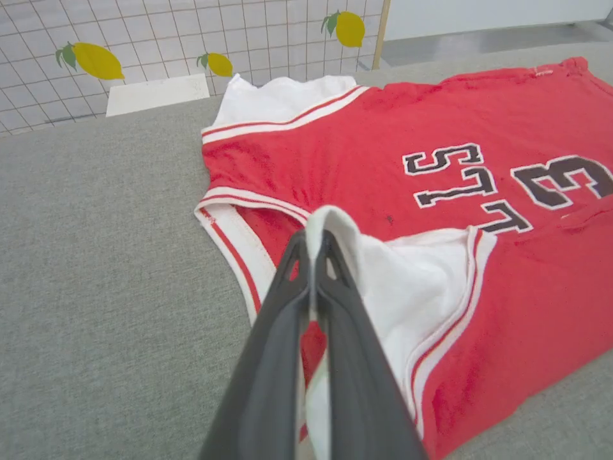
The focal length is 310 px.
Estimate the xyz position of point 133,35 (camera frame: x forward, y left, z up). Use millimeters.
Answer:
(625, 367, 413)

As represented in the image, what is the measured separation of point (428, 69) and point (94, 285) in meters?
0.375

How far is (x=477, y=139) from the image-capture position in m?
0.255

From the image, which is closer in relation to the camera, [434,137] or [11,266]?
[11,266]

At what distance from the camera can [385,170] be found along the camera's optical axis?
0.230 meters

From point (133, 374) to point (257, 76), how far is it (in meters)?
0.787

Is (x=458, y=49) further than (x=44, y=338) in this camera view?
Yes

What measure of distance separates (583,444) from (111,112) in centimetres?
82.8

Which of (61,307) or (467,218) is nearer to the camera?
(61,307)

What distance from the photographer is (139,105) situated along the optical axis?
66.0 cm

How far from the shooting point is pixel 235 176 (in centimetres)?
22.0

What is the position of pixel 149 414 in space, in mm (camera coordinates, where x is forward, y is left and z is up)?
(142, 72, -85)

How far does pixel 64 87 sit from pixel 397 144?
2.580 ft

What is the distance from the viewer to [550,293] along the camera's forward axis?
6.98 inches

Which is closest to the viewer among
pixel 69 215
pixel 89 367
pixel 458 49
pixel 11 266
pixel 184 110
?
pixel 89 367

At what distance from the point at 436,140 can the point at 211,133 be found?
181 mm

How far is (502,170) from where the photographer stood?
23.2cm

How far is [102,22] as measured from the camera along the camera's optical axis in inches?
23.18

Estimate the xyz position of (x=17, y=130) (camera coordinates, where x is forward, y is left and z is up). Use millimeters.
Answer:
(699, 692, 239)

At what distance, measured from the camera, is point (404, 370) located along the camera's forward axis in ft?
0.461

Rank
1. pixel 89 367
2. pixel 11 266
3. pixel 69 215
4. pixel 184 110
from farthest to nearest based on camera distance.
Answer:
pixel 184 110, pixel 69 215, pixel 11 266, pixel 89 367

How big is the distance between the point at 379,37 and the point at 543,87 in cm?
60.7

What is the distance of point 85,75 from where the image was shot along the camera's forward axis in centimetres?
65.7
